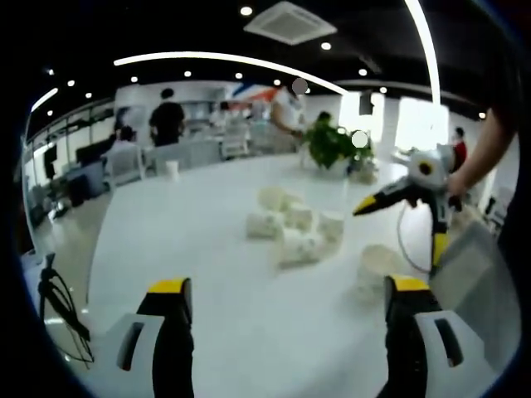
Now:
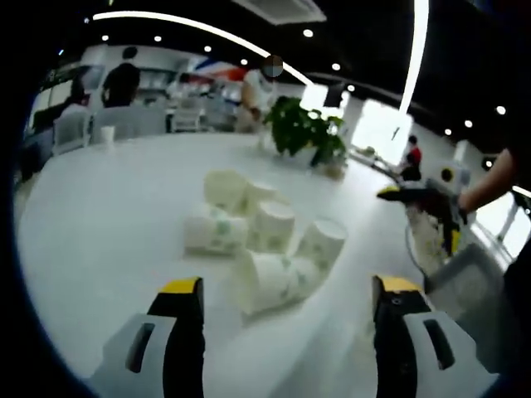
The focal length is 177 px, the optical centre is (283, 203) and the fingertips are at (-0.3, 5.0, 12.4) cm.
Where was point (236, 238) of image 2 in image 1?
[277, 224]
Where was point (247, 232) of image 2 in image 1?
[284, 220]
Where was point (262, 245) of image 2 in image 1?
[292, 226]
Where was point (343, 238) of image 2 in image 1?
[342, 219]
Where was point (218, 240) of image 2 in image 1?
[267, 226]
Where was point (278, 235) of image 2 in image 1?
[302, 220]
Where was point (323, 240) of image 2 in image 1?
[327, 221]
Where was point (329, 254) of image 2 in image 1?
[334, 231]
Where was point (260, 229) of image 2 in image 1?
[289, 217]
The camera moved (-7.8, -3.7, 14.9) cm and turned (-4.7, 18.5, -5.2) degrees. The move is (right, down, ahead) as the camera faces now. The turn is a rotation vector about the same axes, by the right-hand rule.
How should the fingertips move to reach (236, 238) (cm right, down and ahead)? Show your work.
In image 1: (277, 224)
Lens distortion: small
Corrected for the turn = (277, 224) rotated by (4.7, -18.5, 5.2) degrees = (216, 207)
Parallax in y = 207 - 238 = -31 px
Pixels from centre = 207 - 203 = 4 px
Depth = (focal length × move down - pixels from centre × move ahead) / parallax = (177 × (-3.7) - 4 × 14.9) / (-31) = (-654.9 - 59.6) / (-31) = -714.5 / (-31) = 23.0 cm
Right of the camera ≈ -6.5 cm
Down from the camera ≈ 4.7 cm
Offset = (right, down, depth) - fingertips = (-6.5, 4.7, 23.0) - (-0.3, 5.0, 12.4) = (-6.2, -0.3, 10.6) cm
Is that point where the fingertips would close? no
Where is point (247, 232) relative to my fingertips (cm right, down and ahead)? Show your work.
In image 1: (284, 220)
Lens distortion: small
Corrected for the turn = (284, 220) rotated by (4.7, -18.5, 5.2) degrees = (224, 203)
Parallax in y = 203 - 232 = -29 px
Pixels from centre = 203 - 203 = 0 px
Depth = (focal length × move down - pixels from centre × move ahead) / parallax = (177 × (-3.7) - 0 × 14.9) / (-29) = (-654.9 - 0) / (-29) = -654.9 / (-29) = 22.6 cm
Right of the camera = (x - centre x) × depth / focal length = (247 - 283) × 22.6 / 177 = -4.6 cm
Down from the camera = (y - centre y) × depth / focal length = (232 - 203) × 22.6 / 177 = 3.7 cm
Offset = (right, down, depth) - fingertips = (-4.6, 3.7, 22.6) - (-0.3, 5.0, 12.4) = (-4.3, -1.3, 10.2) cm
Is that point where the fingertips would close? no
